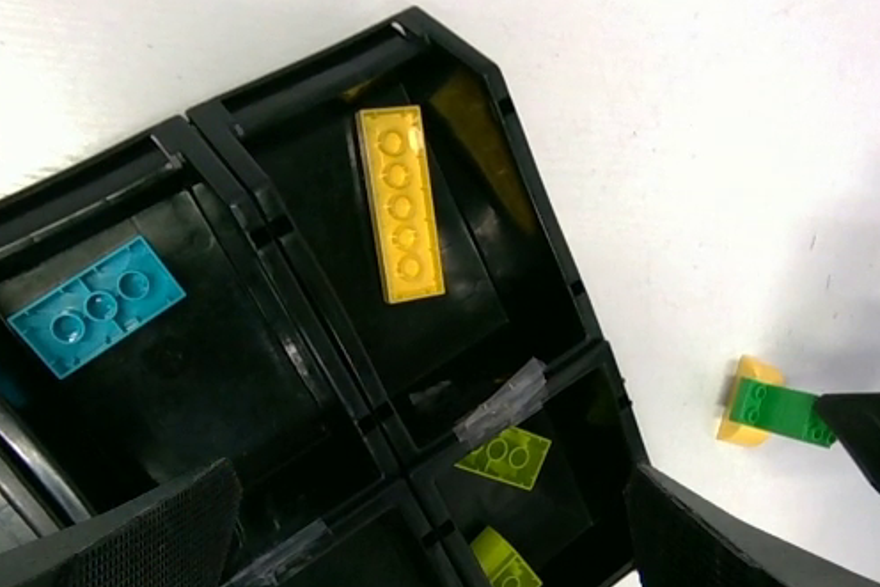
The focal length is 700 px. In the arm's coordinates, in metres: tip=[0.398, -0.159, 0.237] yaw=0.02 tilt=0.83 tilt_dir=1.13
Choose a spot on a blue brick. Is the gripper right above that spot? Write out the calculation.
Blue brick: at (102, 305)
Spot straight below the gripper: (253, 362)
Error right in the picture ≈ -0.065 m
Error up in the picture ≈ 0.029 m
Picture right, in the arm's axes = (cos(yaw), sin(yaw)) = (cos(0.02), sin(0.02)) = (1.000, 0.020)
Picture up, in the arm's axes = (-sin(yaw), cos(yaw)) = (-0.020, 1.000)
Move = error right × picture right + error up × picture up = -0.065 × (1.000, 0.020) + 0.029 × (-0.020, 1.000) = (-0.066, 0.028) m
New position = tip + move = (0.398, -0.159) + (-0.066, 0.028) = (0.332, -0.131) m
Distance to move = √((-0.066)² + 0.028²) = 0.072 m
Lined up (within 0.02 m)? 0.072 ≥ 0.02, so no
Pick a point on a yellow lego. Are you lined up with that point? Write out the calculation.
Yellow lego: at (391, 133)
Spot straight below the gripper: (253, 362)
Error right in the picture ≈ 0.067 m
Error up in the picture ≈ 0.113 m
Picture right, in the arm's axes = (cos(yaw), sin(yaw)) = (cos(0.02), sin(0.02)) = (1.000, 0.020)
Picture up, in the arm's axes = (-sin(yaw), cos(yaw)) = (-0.020, 1.000)
Move = error right × picture right + error up × picture up = 0.067 × (1.000, 0.020) + 0.113 × (-0.020, 1.000) = (0.065, 0.114) m
New position = tip + move = (0.398, -0.159) + (0.065, 0.114) = (0.463, -0.045) m
Distance to move = √(0.065² + 0.114²) = 0.131 m
Lined up (within 0.02 m)? 0.131 ≥ 0.02, so no
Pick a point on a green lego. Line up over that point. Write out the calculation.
Green lego: at (772, 408)
Spot straight below the gripper: (253, 362)
Error right in the picture ≈ 0.333 m
Error up in the picture ≈ -0.042 m
Picture right, in the arm's axes = (cos(yaw), sin(yaw)) = (cos(0.02), sin(0.02)) = (1.000, 0.020)
Picture up, in the arm's axes = (-sin(yaw), cos(yaw)) = (-0.020, 1.000)
Move = error right × picture right + error up × picture up = 0.333 × (1.000, 0.020) + (-0.042) × (-0.020, 1.000) = (0.334, -0.035) m
New position = tip + move = (0.398, -0.159) + (0.334, -0.035) = (0.732, -0.194) m
Distance to move = √(0.334² + (-0.035)²) = 0.336 m
Lined up to begin with (within 0.02 m)? 0.336 ≥ 0.02, so no
